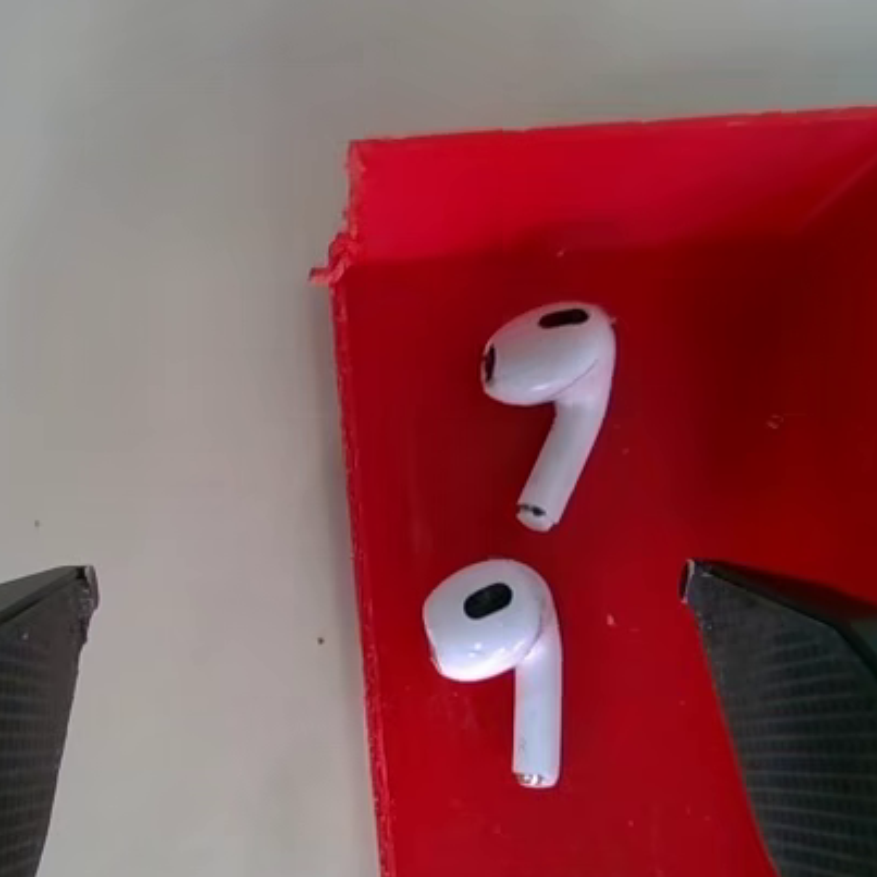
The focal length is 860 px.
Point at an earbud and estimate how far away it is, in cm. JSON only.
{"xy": [553, 353], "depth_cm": 13.8}
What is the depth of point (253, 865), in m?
0.133
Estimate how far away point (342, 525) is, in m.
0.144
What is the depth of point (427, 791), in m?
0.141
